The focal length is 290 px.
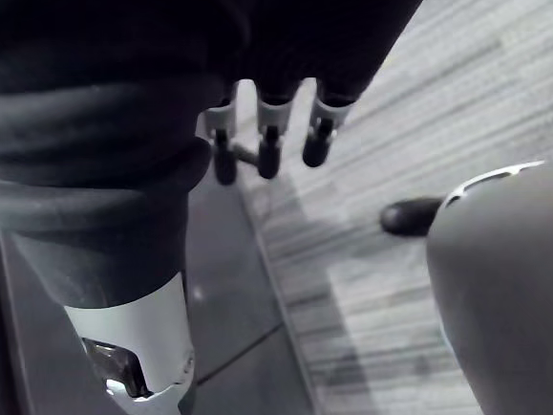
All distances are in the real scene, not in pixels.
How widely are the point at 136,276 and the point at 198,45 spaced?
47 mm

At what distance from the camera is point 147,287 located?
0.208 ft

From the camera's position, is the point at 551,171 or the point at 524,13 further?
the point at 524,13

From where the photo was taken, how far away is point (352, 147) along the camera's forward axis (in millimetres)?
603

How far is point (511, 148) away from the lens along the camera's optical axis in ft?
1.61

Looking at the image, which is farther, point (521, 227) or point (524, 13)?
point (524, 13)

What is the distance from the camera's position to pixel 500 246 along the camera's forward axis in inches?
5.53

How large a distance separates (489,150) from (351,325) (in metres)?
0.41

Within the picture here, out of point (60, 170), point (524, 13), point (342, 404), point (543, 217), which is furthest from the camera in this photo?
point (342, 404)

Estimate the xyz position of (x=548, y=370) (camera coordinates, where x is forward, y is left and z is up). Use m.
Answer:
(0.113, -0.105, -0.063)

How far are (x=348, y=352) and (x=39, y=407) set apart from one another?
1.831 feet

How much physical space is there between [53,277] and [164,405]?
0.05 m

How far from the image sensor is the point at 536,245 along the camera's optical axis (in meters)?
0.13

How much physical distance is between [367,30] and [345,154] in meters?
0.55

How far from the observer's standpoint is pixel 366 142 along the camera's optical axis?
59.1cm

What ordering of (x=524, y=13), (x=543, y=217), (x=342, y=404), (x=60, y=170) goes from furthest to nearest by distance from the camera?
(x=342, y=404) → (x=524, y=13) → (x=543, y=217) → (x=60, y=170)

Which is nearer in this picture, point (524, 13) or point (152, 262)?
point (152, 262)

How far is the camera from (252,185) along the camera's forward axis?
708 mm

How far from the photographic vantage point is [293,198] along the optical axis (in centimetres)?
66.2

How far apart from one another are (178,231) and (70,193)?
0.03 metres

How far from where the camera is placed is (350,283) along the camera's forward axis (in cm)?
60.6

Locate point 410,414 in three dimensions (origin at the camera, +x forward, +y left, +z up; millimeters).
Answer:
(559, -256, -397)

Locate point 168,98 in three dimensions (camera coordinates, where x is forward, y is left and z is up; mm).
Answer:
(47, 18, 18)
